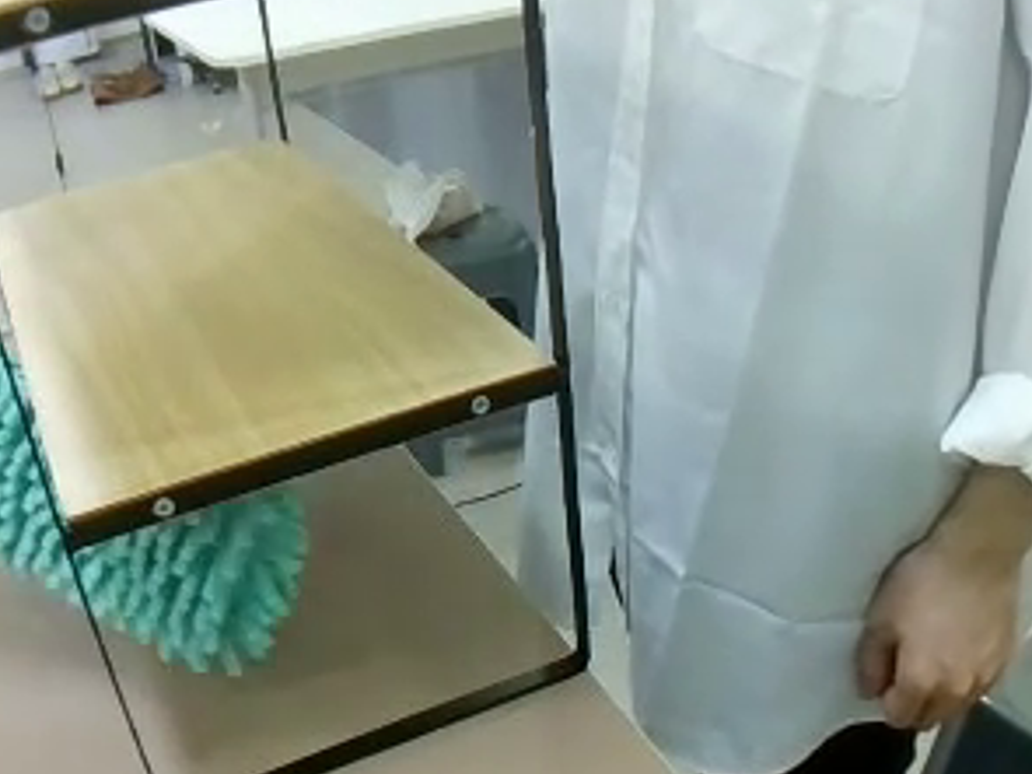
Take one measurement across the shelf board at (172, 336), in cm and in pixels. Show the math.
Actual size ≈ 19.4 cm
Endpoints: (28, 384), (421, 256)
Size in the image = √((421 - 28)² + (384 - 256)²) = 413 px
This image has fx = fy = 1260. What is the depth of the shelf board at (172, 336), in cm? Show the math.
Distance from the camera = focal length × actual size / size in the image = 1260 × 19.4 / 413 = 59.2 cm
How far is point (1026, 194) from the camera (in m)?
0.524
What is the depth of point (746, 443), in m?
0.659
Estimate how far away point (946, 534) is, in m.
0.641
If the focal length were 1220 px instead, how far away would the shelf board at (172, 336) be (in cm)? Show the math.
Distance from the camera = focal length × actual size / size in the image = 1220 × 19.4 / 413 = 57.3 cm
